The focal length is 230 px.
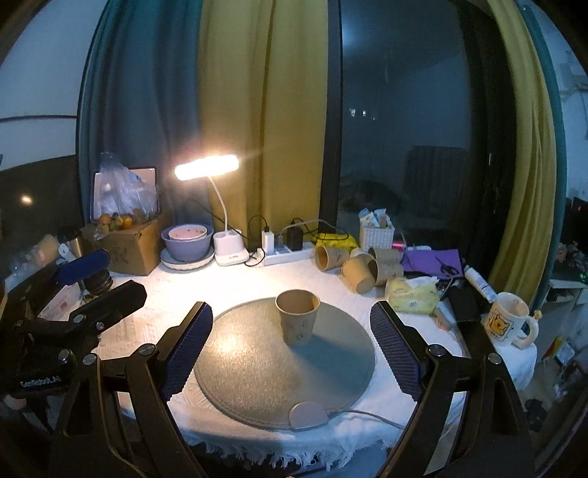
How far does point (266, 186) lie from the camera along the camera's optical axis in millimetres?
664

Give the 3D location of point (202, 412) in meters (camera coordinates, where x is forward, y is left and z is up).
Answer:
(0.232, 0.125, -0.242)

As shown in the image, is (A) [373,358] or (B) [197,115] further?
(B) [197,115]

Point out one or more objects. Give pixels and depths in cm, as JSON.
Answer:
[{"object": "paper cup", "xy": [297, 317], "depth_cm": 33.6}, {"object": "round grey mat", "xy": [257, 375], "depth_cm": 30.8}, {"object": "worktop", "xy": [147, 324], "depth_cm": 38.1}, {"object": "lit desk lamp", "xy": [207, 167], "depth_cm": 49.1}]

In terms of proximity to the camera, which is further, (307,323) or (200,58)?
(200,58)

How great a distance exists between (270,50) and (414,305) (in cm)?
76.4

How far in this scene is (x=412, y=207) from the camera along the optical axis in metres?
0.868

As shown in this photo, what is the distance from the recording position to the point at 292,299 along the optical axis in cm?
39.2

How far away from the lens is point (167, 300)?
465 mm

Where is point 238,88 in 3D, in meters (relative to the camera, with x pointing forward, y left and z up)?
(0.507, 0.147, 0.420)

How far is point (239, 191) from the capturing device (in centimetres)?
64.6

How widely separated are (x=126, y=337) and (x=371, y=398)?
45.4cm

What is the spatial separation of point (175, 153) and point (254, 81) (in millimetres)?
335

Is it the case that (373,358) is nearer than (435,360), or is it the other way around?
(435,360)

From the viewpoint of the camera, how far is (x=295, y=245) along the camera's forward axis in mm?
703

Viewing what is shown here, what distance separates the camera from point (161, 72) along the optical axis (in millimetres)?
483

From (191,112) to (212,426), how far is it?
0.711 m

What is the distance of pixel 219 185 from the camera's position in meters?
0.631
